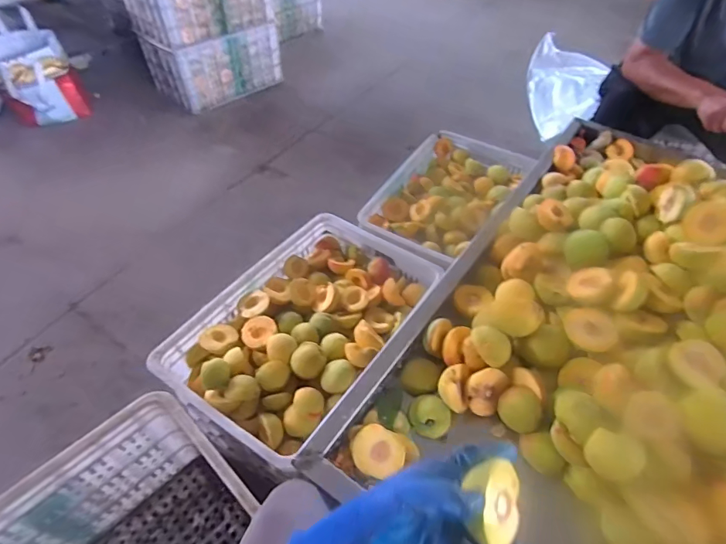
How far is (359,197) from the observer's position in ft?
5.01

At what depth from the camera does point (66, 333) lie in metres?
1.13

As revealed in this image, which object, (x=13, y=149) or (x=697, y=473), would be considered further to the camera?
(x=13, y=149)

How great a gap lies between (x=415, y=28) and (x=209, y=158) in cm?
157.9

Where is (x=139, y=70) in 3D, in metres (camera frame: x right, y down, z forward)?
(-1.005, -0.911, 2.022)

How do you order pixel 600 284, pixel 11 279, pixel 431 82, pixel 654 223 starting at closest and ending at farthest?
pixel 600 284, pixel 654 223, pixel 11 279, pixel 431 82

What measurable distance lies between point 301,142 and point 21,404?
1.17m

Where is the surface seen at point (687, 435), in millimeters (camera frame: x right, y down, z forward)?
(390, 196, 498)

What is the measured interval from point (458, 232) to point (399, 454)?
64.7 centimetres

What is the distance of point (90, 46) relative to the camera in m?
2.00

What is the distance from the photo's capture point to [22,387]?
41.91 inches

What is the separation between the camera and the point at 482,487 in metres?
0.33

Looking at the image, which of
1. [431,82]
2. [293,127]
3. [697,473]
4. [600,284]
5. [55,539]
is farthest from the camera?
[431,82]

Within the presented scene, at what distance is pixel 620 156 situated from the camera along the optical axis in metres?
0.99

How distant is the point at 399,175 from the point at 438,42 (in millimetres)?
1571

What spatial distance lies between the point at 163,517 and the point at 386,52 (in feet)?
7.63

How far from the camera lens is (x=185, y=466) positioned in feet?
3.04

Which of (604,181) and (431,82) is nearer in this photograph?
(604,181)

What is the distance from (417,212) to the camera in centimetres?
113.5

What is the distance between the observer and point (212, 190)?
5.141 ft

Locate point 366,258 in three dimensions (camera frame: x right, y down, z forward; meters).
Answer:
(0.012, -0.033, 1.076)

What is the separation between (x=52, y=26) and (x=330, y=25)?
4.319 feet

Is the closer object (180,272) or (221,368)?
(221,368)
